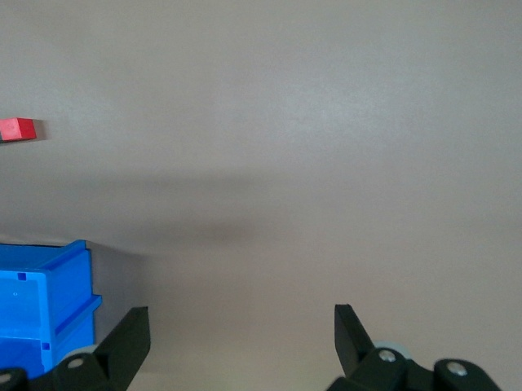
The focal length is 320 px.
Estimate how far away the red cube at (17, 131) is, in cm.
54.3
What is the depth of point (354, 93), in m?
0.540
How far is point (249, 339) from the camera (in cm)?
63.9
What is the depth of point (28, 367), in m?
0.619
